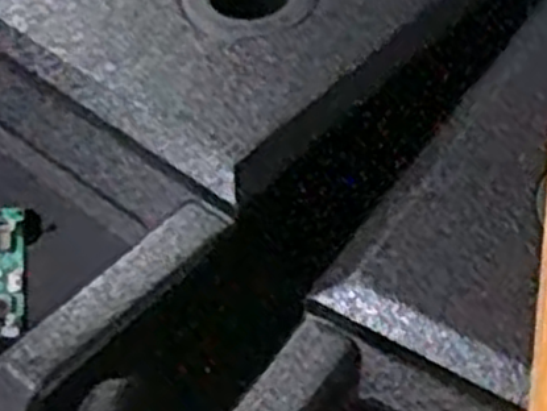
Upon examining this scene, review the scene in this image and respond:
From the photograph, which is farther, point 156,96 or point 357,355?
point 156,96

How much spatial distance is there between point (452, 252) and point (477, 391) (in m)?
0.058

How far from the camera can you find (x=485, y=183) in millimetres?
416

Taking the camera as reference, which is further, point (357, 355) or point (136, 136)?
point (136, 136)

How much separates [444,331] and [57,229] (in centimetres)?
36.5

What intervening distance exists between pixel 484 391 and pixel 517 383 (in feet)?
0.046

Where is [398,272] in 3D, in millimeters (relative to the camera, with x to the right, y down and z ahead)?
(51, 27, 393)

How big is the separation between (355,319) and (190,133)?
0.124 m

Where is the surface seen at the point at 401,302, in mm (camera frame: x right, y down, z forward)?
(51, 38, 387)

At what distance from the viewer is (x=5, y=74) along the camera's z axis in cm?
50.9

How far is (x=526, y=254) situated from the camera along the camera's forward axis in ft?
1.277

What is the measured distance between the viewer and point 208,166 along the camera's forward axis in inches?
17.30

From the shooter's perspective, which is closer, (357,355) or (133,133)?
(357,355)

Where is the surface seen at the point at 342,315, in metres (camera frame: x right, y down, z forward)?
(0.027, 0.044, 0.388)

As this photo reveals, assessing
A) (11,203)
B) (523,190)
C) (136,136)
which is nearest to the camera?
(523,190)

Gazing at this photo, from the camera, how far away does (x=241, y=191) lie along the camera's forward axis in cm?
43.5

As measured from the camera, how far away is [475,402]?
37.4cm

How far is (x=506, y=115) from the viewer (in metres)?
0.440

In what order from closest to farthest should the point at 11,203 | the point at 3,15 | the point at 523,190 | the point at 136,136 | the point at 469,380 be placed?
the point at 469,380
the point at 523,190
the point at 136,136
the point at 3,15
the point at 11,203

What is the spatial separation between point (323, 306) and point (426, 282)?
0.042 m

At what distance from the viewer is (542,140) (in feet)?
1.404

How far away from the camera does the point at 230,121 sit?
455 millimetres

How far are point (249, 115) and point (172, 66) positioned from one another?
51mm
